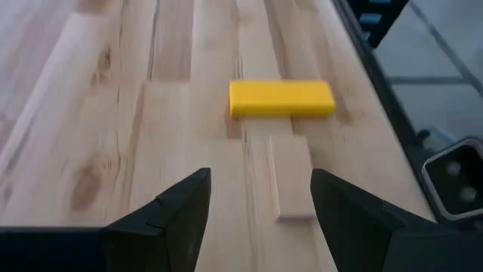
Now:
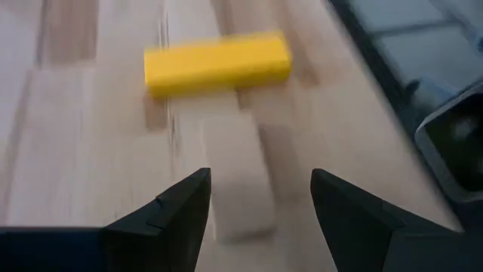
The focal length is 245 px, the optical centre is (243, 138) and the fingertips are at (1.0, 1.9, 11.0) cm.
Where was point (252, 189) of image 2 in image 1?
[303, 190]
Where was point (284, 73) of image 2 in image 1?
[328, 112]
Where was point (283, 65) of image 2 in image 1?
[327, 106]
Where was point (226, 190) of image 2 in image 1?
[285, 188]
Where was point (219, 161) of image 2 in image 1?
[280, 168]
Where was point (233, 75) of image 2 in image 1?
[291, 109]
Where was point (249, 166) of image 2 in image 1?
[302, 174]
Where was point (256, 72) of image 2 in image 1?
[308, 109]
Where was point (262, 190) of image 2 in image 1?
[309, 191]
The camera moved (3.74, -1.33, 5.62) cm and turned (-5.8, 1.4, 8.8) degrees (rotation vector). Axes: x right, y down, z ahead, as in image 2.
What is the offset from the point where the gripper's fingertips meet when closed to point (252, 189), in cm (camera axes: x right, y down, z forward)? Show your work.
Same point in image 1: (303, 190)
Lens distortion: small
Corrected for the turn = (303, 190) rotated by (5.8, -1.4, -8.8) degrees = (301, 155)
Shift in x = 301 - 252 = 49 px
Pixels from centre = 301 - 243 = 58 px
Depth = (focal length * move right - pixels from centre * move ahead) / shift = (245 * 3.74 - 58 * 5.62) / 49 = (916.3 - 325.96) / 49 = 590.34 / 49 = 12.0 cm
Right of the camera = (x - centre x) * depth / focal length = (252 - 243) * 12.0 / 245 = 0.4 cm
Down from the camera = (y - centre y) * depth / focal length = (189 - 138) * 12.0 / 245 = 2.5 cm
From the fingertips = (right, down, depth) - fingertips = (0.4, 2.5, 12.0) - (1.0, 1.9, 11.0) = (-0.6, 0.6, 1.0) cm
Would closing now pinch that exact spot? maybe
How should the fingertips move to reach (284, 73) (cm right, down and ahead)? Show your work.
Same point in image 1: (328, 112)
Lens distortion: small
Corrected for the turn = (328, 112) rotated by (5.8, -1.4, -8.8) degrees = (316, 74)
Shift in x = 316 - 284 = 32 px
Pixels from centre = 316 - 243 = 73 px
Depth = (focal length * move right - pixels from centre * move ahead) / shift = (245 * 3.74 - 73 * 5.62) / 32 = (916.3 - 410.26) / 32 = 506.04 / 32 = 15.8 cm
Right of the camera = (x - centre x) * depth / focal length = (284 - 243) * 15.8 / 245 = 2.6 cm
Down from the camera = (y - centre y) * depth / focal length = (73 - 138) * 15.8 / 245 = -4.2 cm
From the fingertips = (right, down, depth) - fingertips = (2.6, -4.2, 15.8) - (1.0, 1.9, 11.0) = (1.6, -6.1, 4.8) cm
Would closing now pinch that exact spot? no
